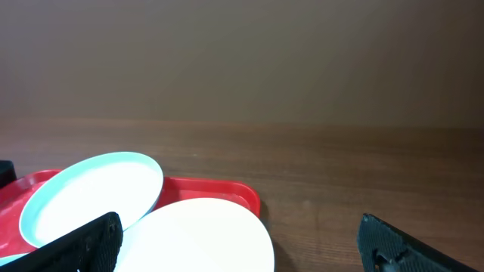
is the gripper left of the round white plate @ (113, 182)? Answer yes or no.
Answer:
no
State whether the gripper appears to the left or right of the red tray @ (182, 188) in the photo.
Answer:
right
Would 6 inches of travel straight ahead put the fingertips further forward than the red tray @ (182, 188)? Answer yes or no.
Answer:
no
